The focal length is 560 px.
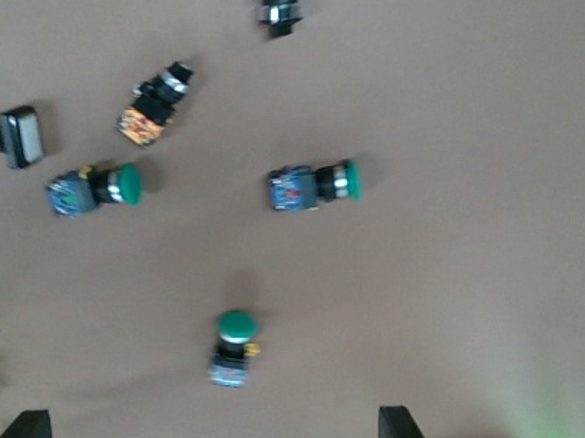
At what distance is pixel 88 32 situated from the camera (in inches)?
17.91

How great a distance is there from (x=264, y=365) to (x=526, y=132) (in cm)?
35.2

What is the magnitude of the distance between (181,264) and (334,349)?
190mm

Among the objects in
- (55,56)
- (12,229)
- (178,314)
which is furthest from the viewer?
(178,314)

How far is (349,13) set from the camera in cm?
46.3

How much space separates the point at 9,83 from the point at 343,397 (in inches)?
18.50

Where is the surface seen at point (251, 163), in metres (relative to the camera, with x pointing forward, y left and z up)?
(0.510, 0.038, 0.051)

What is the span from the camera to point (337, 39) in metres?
0.471

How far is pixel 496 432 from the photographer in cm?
66.0

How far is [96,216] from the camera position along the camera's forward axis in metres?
0.523

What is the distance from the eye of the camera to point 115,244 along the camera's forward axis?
536 millimetres

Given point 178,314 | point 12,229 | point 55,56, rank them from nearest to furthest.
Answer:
point 55,56, point 12,229, point 178,314

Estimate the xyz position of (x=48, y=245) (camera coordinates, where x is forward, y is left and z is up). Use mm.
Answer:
(532, 242, -26)

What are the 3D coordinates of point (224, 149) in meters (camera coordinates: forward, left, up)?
(0.504, 0.063, 0.063)

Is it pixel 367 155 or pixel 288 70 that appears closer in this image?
pixel 288 70

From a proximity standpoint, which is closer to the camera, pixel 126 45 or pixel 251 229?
pixel 126 45

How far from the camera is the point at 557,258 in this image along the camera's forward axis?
569 mm

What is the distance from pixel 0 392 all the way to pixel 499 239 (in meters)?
0.562

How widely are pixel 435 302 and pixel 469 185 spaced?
0.130 metres

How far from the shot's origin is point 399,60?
0.481 m

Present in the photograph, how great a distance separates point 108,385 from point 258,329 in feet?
0.605

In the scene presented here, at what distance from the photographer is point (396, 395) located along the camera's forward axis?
631 mm

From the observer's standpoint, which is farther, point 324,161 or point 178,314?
point 178,314
